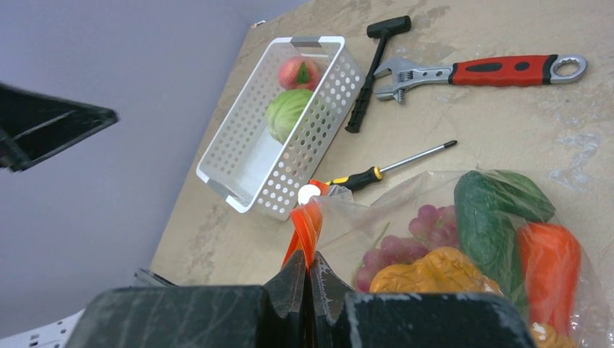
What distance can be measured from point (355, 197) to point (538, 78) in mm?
246

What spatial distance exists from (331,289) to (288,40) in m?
0.557

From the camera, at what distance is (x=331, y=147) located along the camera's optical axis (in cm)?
50.4

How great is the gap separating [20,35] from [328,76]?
59.5 cm

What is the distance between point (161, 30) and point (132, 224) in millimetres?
474

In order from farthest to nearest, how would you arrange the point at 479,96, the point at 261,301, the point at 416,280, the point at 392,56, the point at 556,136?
the point at 392,56 → the point at 479,96 → the point at 556,136 → the point at 416,280 → the point at 261,301

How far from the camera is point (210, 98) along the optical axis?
861mm

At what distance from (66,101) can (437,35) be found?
0.463 m

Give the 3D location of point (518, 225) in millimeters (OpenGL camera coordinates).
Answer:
(168, -39, -254)

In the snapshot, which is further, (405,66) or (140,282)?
(140,282)

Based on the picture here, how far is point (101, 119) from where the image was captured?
0.287 m

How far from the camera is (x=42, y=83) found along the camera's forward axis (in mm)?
606

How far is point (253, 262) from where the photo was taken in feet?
1.688

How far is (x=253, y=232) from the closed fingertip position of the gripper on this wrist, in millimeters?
414

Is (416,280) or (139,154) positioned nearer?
(416,280)

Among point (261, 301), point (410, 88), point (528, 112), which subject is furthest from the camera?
point (410, 88)

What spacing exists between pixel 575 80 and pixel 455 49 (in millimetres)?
153

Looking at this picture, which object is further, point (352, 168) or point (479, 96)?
point (352, 168)

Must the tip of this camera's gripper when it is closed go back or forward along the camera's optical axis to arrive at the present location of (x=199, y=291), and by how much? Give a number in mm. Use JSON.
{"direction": "back", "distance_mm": 112}

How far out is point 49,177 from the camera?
61.8cm

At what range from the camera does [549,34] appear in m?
0.352

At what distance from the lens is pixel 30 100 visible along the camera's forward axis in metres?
0.254

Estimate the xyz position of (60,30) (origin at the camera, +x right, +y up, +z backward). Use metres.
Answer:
(-0.506, 0.295, -0.623)

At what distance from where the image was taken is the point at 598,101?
0.976 ft

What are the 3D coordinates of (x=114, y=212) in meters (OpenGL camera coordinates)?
(-0.446, -0.077, -0.702)

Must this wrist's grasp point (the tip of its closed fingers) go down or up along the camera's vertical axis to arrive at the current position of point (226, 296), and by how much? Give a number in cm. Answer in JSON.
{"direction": "up", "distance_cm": 2.3}

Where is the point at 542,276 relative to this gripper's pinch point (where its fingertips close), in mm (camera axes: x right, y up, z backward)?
(172, -37, -82)
